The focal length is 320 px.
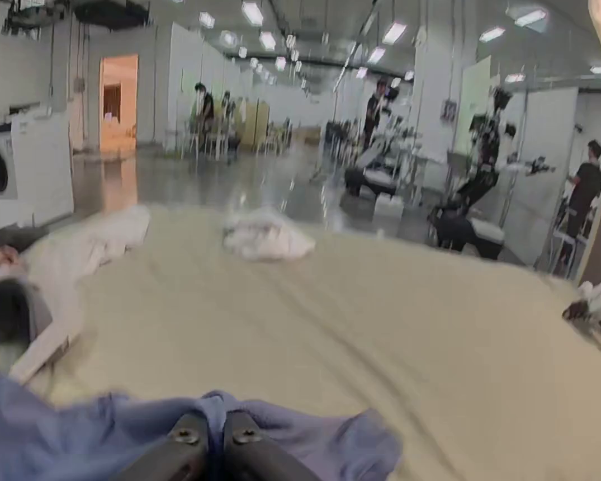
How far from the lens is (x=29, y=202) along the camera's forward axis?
1642 millimetres

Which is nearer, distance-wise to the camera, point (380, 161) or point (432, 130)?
point (380, 161)

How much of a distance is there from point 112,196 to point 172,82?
4.009 m

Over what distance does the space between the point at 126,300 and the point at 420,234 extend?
3.047 metres

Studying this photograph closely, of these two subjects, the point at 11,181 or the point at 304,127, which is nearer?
the point at 11,181

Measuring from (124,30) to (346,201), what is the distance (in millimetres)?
6183

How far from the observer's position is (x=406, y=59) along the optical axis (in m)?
6.413

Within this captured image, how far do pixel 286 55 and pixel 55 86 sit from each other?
528.8 cm

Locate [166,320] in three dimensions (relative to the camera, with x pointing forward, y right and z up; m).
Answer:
(0.472, -0.215, -0.131)

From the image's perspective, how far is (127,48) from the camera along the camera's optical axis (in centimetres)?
553.8

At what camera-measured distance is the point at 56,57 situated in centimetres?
481.3

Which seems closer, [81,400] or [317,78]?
[81,400]

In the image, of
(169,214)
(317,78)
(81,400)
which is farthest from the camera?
(317,78)

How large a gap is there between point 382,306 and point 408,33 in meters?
7.316

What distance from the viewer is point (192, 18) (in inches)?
235.22

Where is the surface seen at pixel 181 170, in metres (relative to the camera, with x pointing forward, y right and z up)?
(4.604, -1.784, 1.126)

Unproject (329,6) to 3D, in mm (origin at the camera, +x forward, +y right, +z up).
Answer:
(6255, 1039, 5441)

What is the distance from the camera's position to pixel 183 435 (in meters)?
0.077

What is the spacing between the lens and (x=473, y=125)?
260.0 centimetres

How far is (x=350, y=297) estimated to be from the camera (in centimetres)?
66.5

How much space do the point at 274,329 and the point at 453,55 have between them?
645.6 cm

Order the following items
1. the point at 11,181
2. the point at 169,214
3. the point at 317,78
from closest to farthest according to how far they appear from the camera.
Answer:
the point at 169,214 < the point at 11,181 < the point at 317,78

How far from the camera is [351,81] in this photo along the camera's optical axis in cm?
662.8
